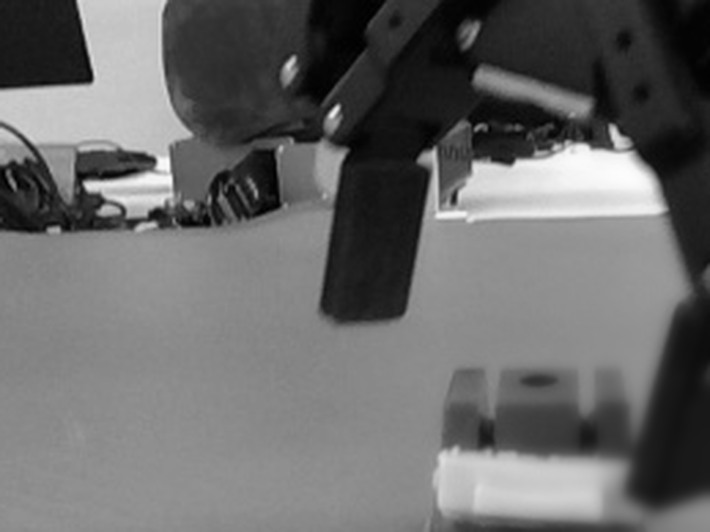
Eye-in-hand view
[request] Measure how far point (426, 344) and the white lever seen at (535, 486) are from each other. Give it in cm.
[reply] The distance is about 27.0 cm.
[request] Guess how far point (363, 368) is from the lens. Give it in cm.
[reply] About 42.2 cm.
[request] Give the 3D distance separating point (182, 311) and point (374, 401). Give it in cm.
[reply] About 19.1 cm.
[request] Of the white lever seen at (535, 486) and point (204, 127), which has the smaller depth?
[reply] The white lever seen at (535, 486) is nearer.
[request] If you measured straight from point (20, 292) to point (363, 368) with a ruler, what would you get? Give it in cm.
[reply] About 27.2 cm, straight-line.
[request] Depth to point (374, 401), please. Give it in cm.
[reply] Point (374, 401) sits about 38.1 cm away.
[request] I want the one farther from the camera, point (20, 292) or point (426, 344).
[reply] point (20, 292)
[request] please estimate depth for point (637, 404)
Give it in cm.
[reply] 35.7 cm, roughly.
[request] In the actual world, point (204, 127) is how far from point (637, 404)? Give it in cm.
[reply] approx 67.3 cm
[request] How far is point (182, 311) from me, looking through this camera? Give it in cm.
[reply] 54.7 cm.
